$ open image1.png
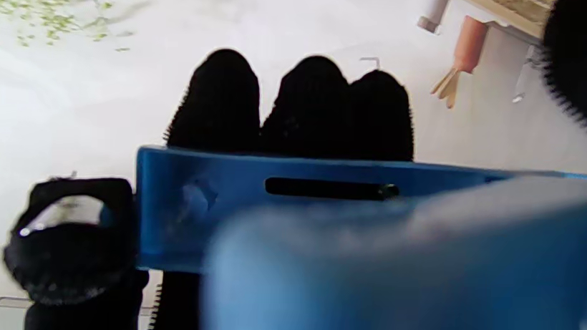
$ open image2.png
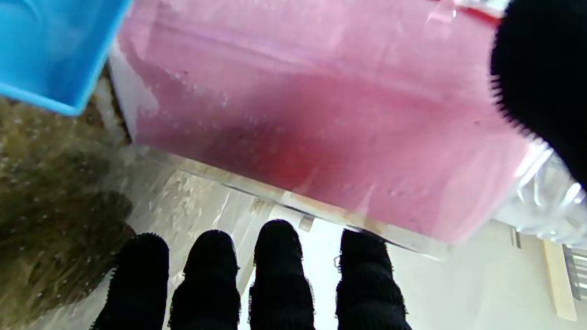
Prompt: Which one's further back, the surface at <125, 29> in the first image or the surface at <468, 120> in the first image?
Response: the surface at <468, 120> in the first image

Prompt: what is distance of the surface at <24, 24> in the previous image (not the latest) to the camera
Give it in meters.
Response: around 0.481 metres

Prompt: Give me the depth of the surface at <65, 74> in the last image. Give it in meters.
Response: around 0.078 metres

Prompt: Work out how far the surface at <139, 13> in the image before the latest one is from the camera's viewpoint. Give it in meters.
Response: around 0.529 metres

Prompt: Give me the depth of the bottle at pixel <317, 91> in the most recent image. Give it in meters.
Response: around 0.090 metres

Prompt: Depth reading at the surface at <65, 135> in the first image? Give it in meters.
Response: around 0.535 metres

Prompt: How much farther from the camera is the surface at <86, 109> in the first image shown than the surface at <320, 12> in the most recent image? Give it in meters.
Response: 0.442 metres

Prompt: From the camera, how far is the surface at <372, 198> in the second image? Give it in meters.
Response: around 0.101 metres

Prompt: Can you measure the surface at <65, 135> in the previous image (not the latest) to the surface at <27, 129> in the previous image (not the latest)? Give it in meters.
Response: around 0.045 metres

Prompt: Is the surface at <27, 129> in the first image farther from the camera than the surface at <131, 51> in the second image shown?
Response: yes

